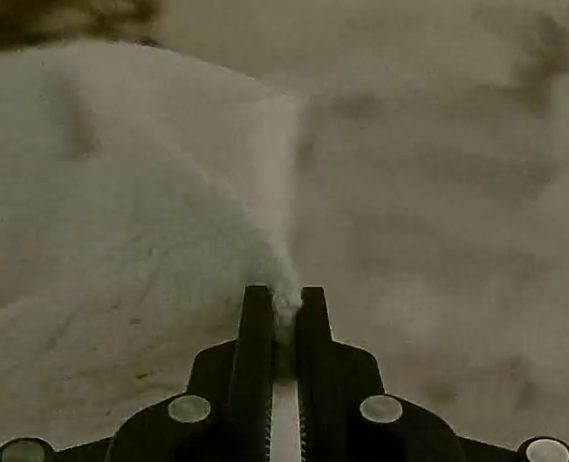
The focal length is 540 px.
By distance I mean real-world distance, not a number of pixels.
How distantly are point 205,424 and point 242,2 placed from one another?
0.103m

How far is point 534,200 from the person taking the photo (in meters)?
0.115

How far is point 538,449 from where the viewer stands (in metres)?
0.066

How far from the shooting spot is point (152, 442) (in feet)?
0.223

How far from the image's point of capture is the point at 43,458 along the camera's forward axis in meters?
0.065

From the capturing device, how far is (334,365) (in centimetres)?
9.0

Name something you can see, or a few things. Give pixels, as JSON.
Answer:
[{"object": "white garment", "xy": [9, 235]}]

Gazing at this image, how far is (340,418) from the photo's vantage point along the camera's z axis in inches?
3.13

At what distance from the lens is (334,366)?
0.090 meters

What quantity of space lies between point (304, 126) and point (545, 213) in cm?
6.2

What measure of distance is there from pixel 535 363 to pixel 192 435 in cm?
8.7

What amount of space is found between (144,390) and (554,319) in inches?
3.90

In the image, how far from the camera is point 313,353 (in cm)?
9.3

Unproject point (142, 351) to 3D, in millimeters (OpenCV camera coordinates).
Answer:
(-33, 29, 122)

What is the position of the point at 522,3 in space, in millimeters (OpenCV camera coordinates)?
(59, -55, 114)
